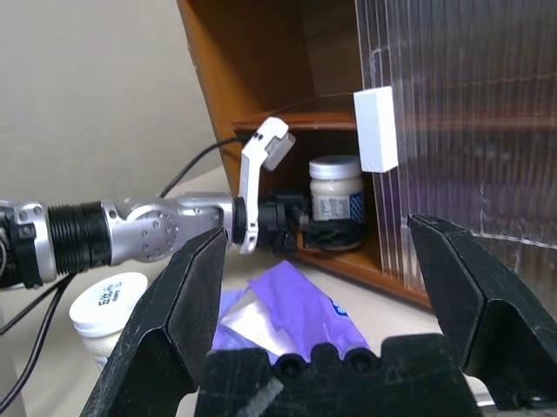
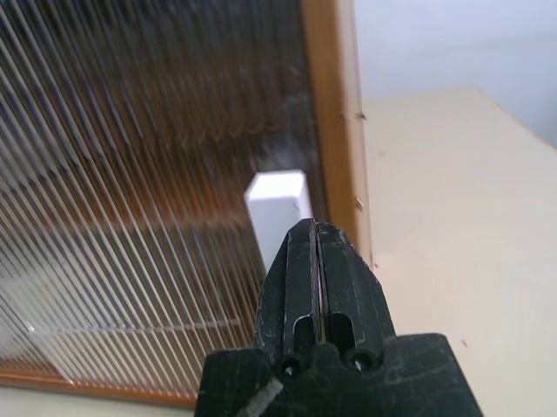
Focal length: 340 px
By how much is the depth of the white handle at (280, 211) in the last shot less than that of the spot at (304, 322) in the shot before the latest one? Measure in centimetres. 13.0
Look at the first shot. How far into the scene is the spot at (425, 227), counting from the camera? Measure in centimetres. 9.4
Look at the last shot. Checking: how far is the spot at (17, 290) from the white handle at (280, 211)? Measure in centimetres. 15.6
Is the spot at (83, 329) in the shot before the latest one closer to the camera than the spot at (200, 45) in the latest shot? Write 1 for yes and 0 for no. 0
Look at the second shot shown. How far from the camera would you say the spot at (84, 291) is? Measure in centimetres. 16.5
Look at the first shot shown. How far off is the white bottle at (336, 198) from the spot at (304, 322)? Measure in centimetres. 13.4
